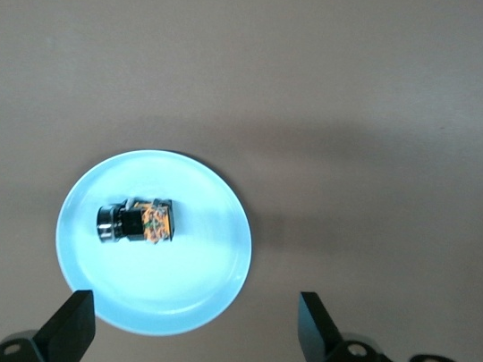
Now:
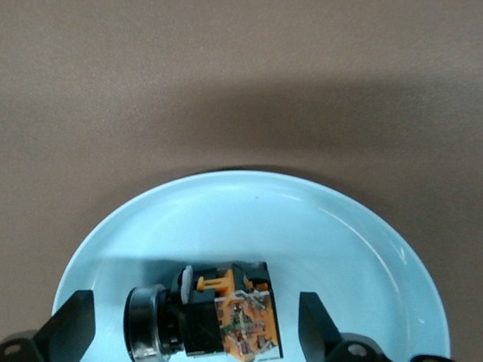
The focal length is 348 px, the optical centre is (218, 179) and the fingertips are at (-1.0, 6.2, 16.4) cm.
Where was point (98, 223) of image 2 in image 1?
[87, 172]
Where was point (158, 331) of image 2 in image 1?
[113, 225]
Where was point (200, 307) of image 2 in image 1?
[134, 213]
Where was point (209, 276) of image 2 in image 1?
[142, 202]
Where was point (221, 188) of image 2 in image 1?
[155, 160]
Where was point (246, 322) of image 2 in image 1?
[155, 222]
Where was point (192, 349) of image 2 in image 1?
[128, 233]
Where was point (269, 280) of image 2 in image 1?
[171, 206]
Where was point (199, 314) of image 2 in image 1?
[133, 216]
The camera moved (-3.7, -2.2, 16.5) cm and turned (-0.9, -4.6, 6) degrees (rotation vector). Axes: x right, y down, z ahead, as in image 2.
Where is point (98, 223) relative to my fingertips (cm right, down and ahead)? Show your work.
Same point in image 1: (87, 172)
Lens distortion: small
Without the rotation = (87, 172) rotated by (0.9, 4.6, -6) degrees = (118, 179)
Parallax in y = 179 - 223 = -44 px
Pixels from centre = 179 - 179 = 0 px
Depth = (focal length * move down - pixels from centre * move ahead) / parallax = (348 * (-2.2) - 0 * 16.5) / (-44) = (-765.6 - 0) / (-44) = -765.6 / (-44) = 17.4 cm
Right of the camera = (x - centre x) * depth / focal length = (98 - 218) * 17.4 / 348 = -6.0 cm
Down from the camera = (y - centre y) * depth / focal length = (223 - 179) * 17.4 / 348 = 2.2 cm
Offset = (right, down, depth) - fingertips = (-6.0, 2.2, 17.4) - (-1.0, 6.2, 16.4) = (-5.0, -4.0, 1.0) cm
Between the fingers? no
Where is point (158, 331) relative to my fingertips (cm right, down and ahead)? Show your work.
Same point in image 1: (113, 225)
Lens distortion: small
Without the rotation = (113, 225) rotated by (0.9, 4.6, -6) degrees = (148, 228)
Parallax in y = 228 - 331 = -103 px
Pixels from centre = 228 - 179 = 49 px
Depth = (focal length * move down - pixels from centre * move ahead) / parallax = (348 * (-2.2) - 49 * 16.5) / (-103) = (-765.6 - 808.5) / (-103) = -1574.1 / (-103) = 15.3 cm
Right of the camera = (x - centre x) * depth / focal length = (158 - 218) * 15.3 / 348 = -2.6 cm
Down from the camera = (y - centre y) * depth / focal length = (331 - 179) * 15.3 / 348 = 6.7 cm
Offset = (right, down, depth) - fingertips = (-2.6, 6.7, 15.3) - (-1.0, 6.2, 16.4) = (-1.6, 0.5, -1.1) cm
Between the fingers? yes
